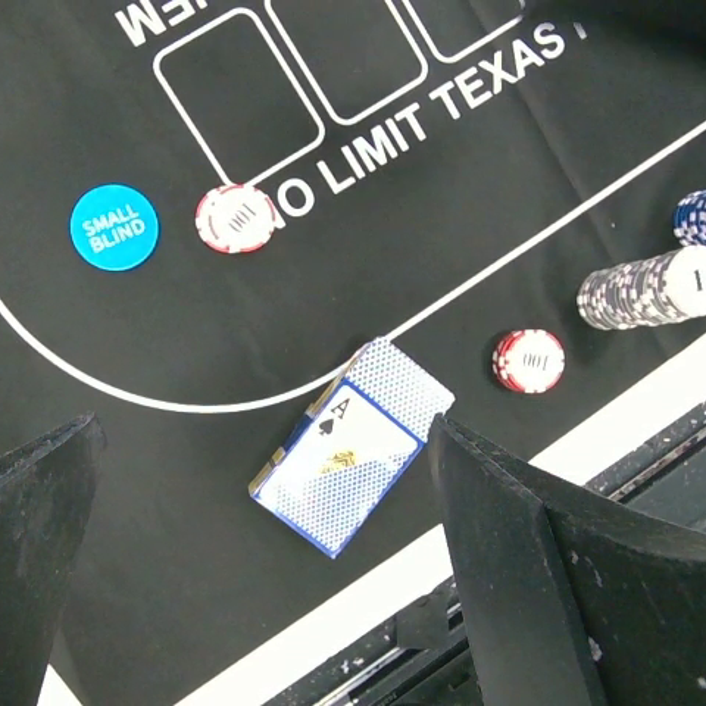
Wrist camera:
the blue button located at (112, 227) width estimate = 0.052m
